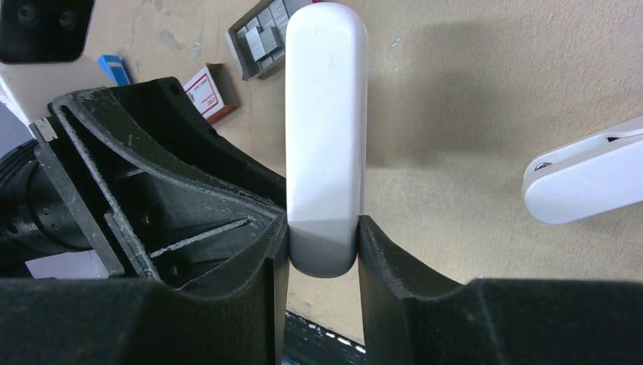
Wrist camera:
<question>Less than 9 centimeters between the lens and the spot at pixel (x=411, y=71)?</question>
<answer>No.</answer>
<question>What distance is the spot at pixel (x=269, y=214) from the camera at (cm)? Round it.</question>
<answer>~16 centimeters.</answer>
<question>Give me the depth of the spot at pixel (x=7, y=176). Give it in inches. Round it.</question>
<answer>~7 inches.</answer>
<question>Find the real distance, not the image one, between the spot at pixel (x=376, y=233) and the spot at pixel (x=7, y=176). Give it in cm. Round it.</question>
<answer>~19 centimeters.</answer>
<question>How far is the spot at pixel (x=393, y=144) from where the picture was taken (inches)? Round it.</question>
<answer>~8 inches.</answer>
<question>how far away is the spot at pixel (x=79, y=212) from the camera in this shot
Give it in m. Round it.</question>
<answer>~0.15 meters.</answer>
